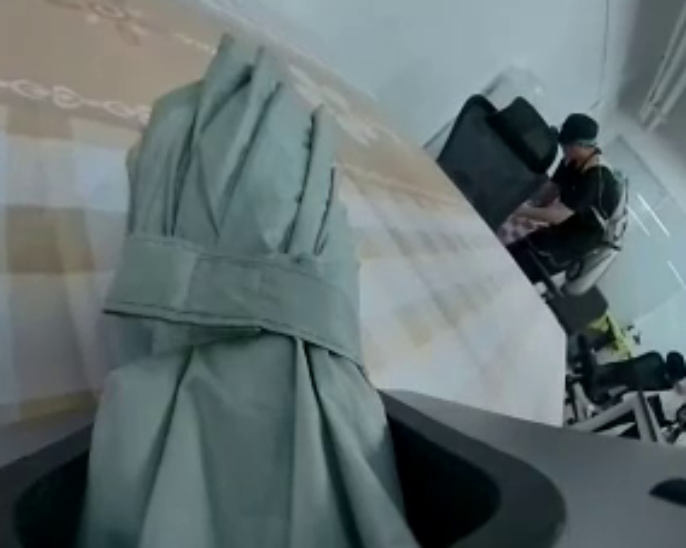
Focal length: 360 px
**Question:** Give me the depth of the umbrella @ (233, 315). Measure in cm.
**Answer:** 8.7 cm

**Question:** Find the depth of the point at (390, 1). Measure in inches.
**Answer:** 39.6 in

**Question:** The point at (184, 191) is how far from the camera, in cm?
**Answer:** 9.1 cm

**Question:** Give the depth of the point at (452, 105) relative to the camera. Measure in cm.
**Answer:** 179.6 cm

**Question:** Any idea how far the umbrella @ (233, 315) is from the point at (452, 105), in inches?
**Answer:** 79.4 in

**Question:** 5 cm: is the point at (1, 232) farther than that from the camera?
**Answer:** Yep

